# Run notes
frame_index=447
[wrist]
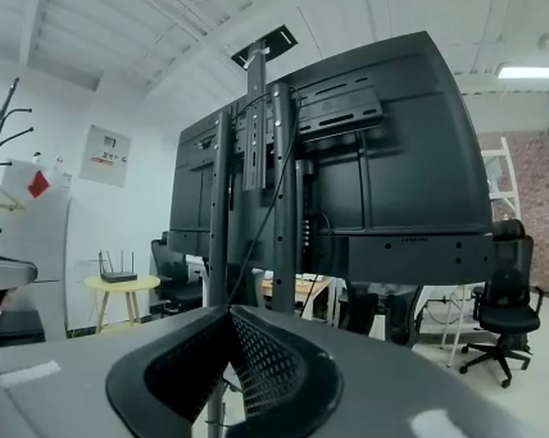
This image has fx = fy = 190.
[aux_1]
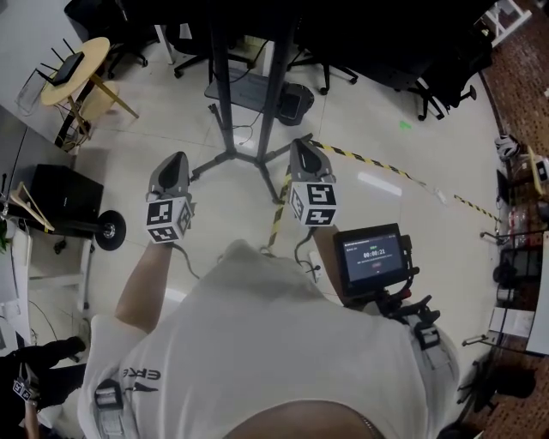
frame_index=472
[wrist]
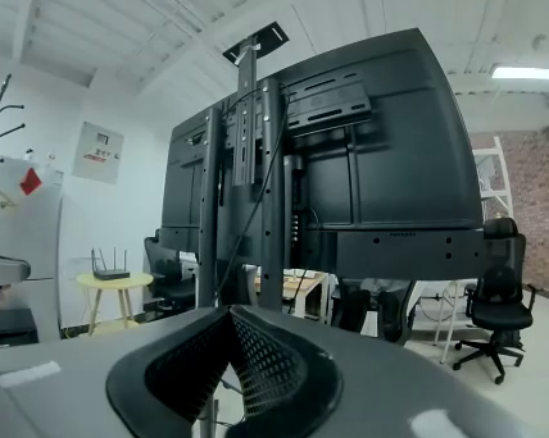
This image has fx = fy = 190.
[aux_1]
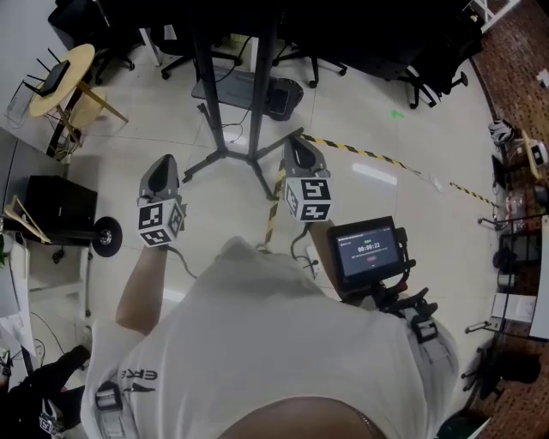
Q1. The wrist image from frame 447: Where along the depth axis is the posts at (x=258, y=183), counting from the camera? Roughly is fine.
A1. The posts at (x=258, y=183) appears at a camera distance of 51 centimeters.

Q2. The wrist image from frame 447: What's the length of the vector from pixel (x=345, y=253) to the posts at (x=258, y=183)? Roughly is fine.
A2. The 3D distance between pixel (x=345, y=253) and the posts at (x=258, y=183) comes to 27 centimeters.

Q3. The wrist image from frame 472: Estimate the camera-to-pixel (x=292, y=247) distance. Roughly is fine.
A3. From the lens, pixel (x=292, y=247) is about 49 centimeters away.

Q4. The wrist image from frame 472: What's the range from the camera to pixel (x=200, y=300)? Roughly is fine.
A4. The camera sees pixel (x=200, y=300) at a depth of 48 centimeters.

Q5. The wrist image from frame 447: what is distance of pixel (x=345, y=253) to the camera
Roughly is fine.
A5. Looking through the camera, pixel (x=345, y=253) is about 45 centimeters away.

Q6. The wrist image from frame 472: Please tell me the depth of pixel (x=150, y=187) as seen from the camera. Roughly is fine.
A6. The distance from the camera to pixel (x=150, y=187) is 197 centimeters.

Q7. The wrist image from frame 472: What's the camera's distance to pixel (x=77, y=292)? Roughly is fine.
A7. From the lens, pixel (x=77, y=292) is about 115 centimeters away.

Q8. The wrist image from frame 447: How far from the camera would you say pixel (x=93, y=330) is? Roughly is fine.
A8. The estimated depth of pixel (x=93, y=330) from the camera is 121 centimeters.

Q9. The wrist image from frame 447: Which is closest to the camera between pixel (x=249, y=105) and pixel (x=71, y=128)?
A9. For pixel (x=249, y=105) versus pixel (x=71, y=128), closer to the camera is pixel (x=249, y=105).

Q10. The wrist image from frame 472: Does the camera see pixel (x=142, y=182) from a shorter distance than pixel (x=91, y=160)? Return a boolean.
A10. false

